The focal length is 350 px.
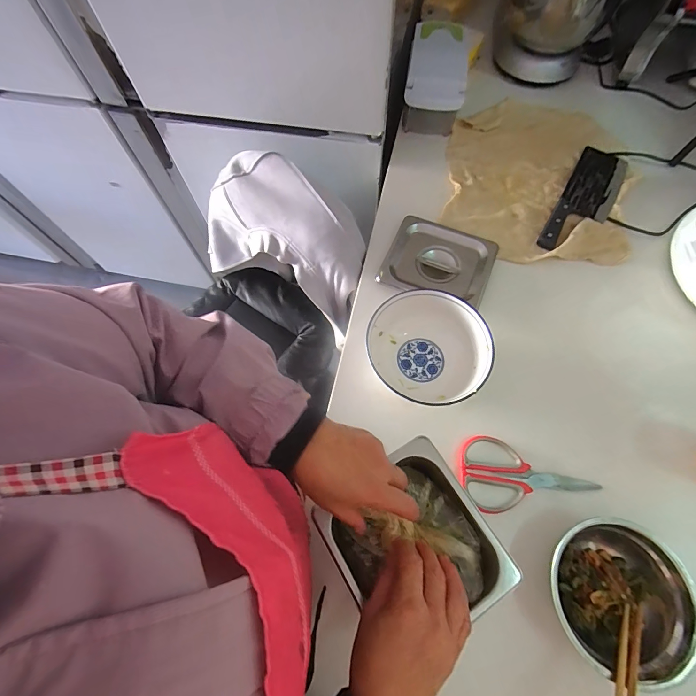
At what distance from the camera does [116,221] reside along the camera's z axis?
1.133 meters

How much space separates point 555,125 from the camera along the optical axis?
2.539 ft

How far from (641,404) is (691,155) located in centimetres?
55.8

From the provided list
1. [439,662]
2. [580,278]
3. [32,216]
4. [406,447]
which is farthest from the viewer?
[32,216]

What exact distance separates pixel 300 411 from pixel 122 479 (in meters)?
0.148

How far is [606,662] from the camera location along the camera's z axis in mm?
368

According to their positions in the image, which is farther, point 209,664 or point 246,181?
point 246,181

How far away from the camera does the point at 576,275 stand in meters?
0.606

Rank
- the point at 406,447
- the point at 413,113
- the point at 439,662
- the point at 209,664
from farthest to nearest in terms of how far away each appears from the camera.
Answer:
the point at 413,113 > the point at 406,447 > the point at 439,662 > the point at 209,664

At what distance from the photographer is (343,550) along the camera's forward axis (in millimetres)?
371

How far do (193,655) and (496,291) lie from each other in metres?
0.584

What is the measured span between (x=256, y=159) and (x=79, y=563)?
627mm

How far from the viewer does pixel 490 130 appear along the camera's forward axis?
763mm

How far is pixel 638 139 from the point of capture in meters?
0.767

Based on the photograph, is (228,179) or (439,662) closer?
(439,662)

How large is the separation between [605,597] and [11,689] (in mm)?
512

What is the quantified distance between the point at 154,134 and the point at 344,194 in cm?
42.1

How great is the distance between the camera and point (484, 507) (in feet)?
1.508

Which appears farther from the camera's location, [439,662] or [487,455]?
[487,455]

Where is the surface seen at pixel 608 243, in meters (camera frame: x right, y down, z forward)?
(0.469, -0.187, 0.629)

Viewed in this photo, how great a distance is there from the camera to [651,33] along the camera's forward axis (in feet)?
2.373

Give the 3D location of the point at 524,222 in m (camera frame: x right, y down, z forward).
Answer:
(0.333, -0.236, 0.660)

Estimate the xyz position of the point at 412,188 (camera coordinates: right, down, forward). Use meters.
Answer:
(0.126, -0.312, 0.683)
